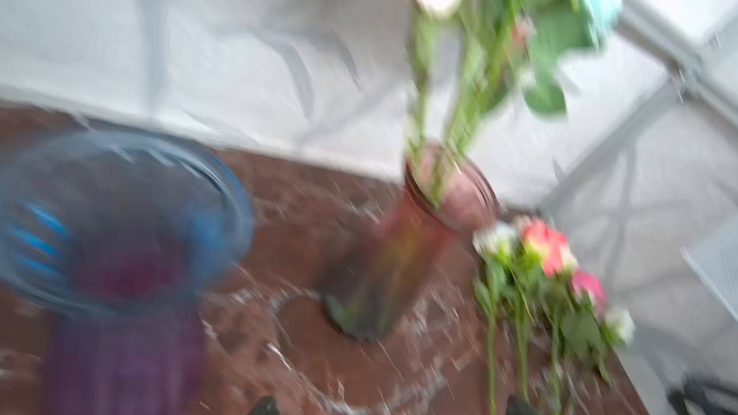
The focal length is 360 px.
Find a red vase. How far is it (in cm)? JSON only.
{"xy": [373, 286], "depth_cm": 38.6}
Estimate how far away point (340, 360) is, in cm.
40.4
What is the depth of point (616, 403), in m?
0.577
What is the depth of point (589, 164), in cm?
80.1
